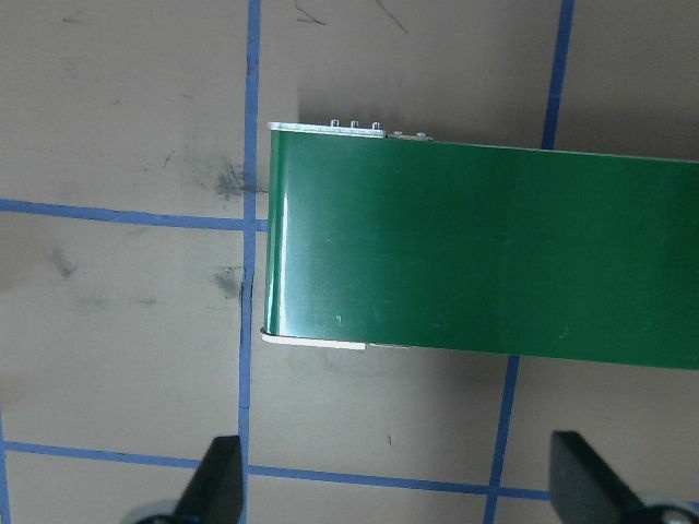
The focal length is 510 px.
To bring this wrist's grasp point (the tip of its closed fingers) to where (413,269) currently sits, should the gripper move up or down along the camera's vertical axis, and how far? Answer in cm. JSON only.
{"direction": "up", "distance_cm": 5.3}

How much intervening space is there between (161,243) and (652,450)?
48.4cm

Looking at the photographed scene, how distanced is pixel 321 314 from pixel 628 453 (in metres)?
0.325

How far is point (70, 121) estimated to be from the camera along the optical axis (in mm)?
422

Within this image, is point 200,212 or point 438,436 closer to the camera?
point 200,212

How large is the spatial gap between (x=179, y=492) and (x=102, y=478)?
7.8 centimetres

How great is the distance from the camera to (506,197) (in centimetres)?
35.2

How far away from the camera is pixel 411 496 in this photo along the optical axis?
19.11 inches

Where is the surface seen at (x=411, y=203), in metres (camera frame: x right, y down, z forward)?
(0.040, -0.041, 0.355)

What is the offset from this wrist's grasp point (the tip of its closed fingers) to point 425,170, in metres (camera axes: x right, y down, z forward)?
(0.037, -0.121, 0.190)

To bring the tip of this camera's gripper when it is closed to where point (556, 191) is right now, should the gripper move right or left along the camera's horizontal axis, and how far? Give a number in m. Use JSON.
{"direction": "right", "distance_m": 0.128}

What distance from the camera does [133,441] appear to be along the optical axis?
1.591 feet

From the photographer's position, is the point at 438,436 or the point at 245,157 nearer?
the point at 245,157

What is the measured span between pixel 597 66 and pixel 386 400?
1.091 ft

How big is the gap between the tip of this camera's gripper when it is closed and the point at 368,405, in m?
0.315

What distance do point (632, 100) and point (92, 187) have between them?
45.3 cm

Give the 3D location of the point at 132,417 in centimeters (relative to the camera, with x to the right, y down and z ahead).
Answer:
(-21.0, 14.9, 47.9)

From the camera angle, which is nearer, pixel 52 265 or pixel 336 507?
pixel 52 265

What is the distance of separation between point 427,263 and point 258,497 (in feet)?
0.986

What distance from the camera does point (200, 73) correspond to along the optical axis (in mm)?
410

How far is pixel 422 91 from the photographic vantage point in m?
0.406

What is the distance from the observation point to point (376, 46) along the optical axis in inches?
15.77

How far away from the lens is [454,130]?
0.412 metres

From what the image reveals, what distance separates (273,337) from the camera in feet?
1.244

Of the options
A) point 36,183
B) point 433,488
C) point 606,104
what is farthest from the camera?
point 433,488

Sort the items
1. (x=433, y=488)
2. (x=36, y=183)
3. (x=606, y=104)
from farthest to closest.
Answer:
(x=433, y=488) → (x=36, y=183) → (x=606, y=104)

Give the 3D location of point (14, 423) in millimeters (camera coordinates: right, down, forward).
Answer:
(-328, 157, 486)
